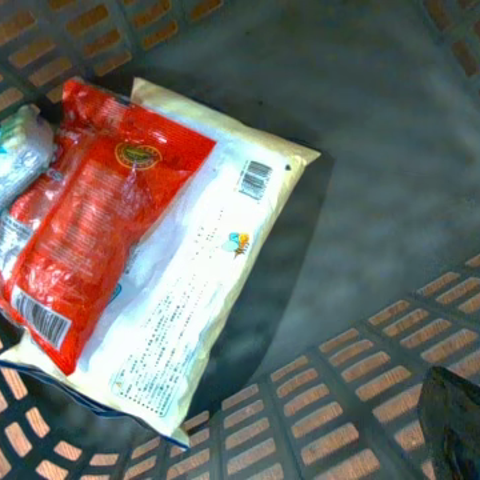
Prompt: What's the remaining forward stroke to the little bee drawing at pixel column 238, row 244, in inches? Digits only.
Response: 6.5

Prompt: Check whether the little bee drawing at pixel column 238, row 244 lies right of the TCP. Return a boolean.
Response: true

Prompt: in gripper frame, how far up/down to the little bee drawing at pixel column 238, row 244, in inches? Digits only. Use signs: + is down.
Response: 1.8

